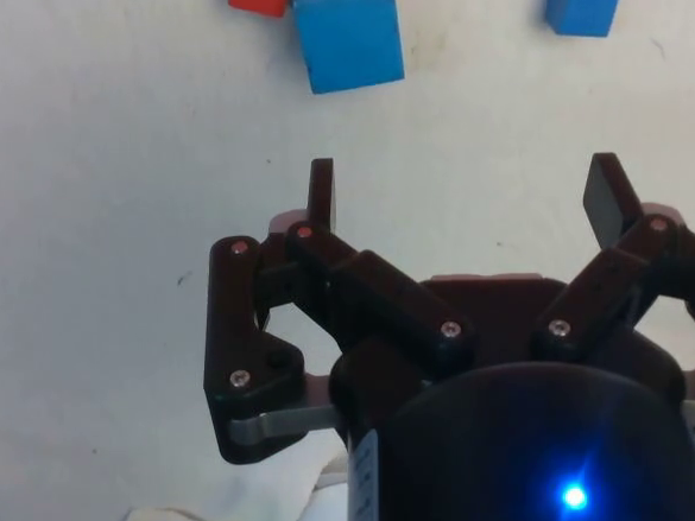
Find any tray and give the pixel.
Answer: Tray not visible
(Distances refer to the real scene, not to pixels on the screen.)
Tell me the distance between pixel (208,45) and pixel (93,201). A rough figure will do. Don't use digits.
Answer: Fourteen centimetres
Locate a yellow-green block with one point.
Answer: Yellow-green block not visible
